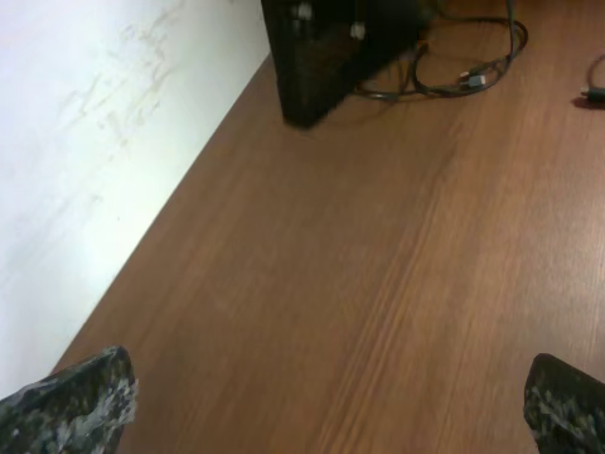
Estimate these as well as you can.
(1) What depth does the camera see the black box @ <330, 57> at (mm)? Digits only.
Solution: 166
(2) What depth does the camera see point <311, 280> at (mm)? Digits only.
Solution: 498
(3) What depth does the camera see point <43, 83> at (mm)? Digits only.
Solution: 501
